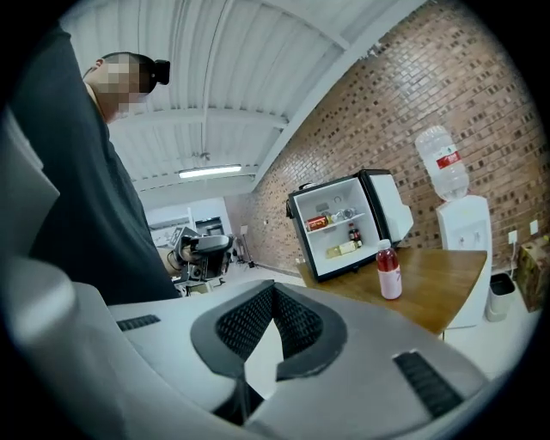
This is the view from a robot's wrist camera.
Please tell me the depth of the spot at <342, 160> as seen from the camera.
A) 80 cm
B) 137 cm
B) 137 cm
Relative to the camera, is the spot at <374, 278> nearer than the spot at <331, 129>?
A) No
B) Yes
B) Yes
Tell me which of the spot at <330, 236> and the spot at <290, 139> is more distant from the lens.
A) the spot at <290, 139>
B) the spot at <330, 236>
A) the spot at <290, 139>
50 cm — is the spot at <345, 198> closer than that to the camera?
A) Yes
B) No
B) No
Taking 400 cm as the threshold, is the spot at <279, 214> beyond it from the camera?
A) No
B) Yes
A) No
